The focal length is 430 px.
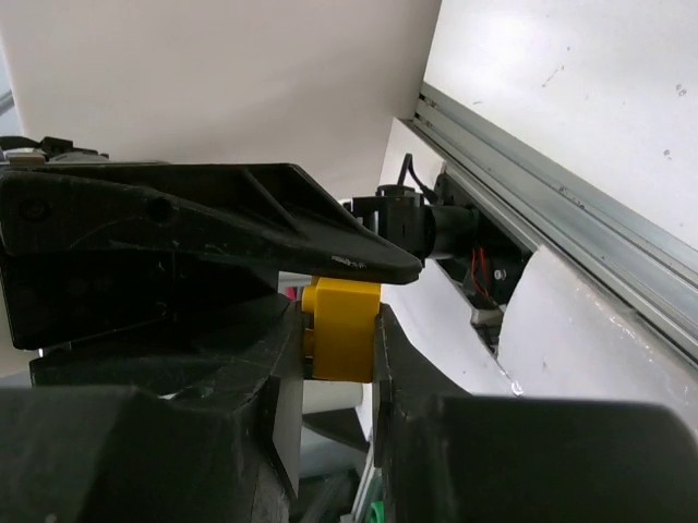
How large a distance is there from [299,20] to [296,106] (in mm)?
119

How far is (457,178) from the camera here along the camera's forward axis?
1.753 ft

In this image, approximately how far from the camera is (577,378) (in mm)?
360

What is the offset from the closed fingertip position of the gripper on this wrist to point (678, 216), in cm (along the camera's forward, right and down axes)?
(13.4, 22.1, -4.7)

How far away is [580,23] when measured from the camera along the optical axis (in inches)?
14.04

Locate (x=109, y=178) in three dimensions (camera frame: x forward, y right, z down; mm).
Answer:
(135, -79, -25)

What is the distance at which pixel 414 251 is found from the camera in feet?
1.440

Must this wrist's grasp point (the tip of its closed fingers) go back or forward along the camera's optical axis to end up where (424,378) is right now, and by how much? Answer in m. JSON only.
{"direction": "back", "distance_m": 0.066}

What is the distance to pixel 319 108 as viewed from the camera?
670mm

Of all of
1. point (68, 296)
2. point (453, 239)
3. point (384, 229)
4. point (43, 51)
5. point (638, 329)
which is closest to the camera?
point (68, 296)

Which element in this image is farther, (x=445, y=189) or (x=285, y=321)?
(x=445, y=189)

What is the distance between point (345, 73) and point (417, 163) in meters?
0.177

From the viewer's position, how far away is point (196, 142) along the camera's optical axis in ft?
2.146

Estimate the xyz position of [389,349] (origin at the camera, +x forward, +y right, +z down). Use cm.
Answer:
(9.9, 0.7, 2.1)

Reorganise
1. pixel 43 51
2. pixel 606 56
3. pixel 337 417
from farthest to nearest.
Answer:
pixel 337 417 > pixel 43 51 > pixel 606 56

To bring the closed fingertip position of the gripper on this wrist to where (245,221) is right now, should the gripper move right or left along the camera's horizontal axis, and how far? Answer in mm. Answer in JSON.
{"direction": "left", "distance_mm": 29}

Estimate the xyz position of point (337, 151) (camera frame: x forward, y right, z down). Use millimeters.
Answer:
(717, -35, -178)

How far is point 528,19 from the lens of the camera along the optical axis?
1.367ft

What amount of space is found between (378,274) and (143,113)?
61.6 cm

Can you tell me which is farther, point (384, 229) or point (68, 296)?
point (384, 229)

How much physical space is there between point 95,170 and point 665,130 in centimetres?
33.8

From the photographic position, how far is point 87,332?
0.149 metres

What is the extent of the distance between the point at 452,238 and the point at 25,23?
1.912 ft

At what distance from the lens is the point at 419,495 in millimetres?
52

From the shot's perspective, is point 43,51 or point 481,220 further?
point 43,51

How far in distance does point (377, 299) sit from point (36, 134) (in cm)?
68.3

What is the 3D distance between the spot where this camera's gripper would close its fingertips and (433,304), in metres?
0.480
